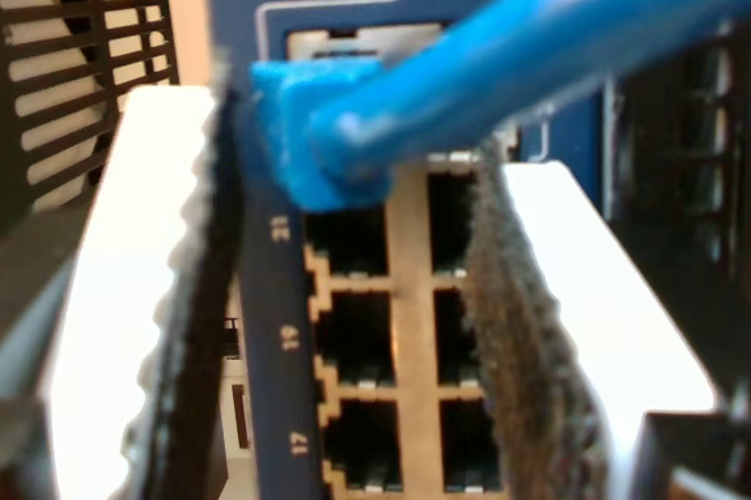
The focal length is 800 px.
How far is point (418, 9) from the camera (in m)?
0.086
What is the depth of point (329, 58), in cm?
8.9
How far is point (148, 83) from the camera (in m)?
0.449
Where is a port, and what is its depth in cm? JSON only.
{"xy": [353, 330], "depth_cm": 10.1}
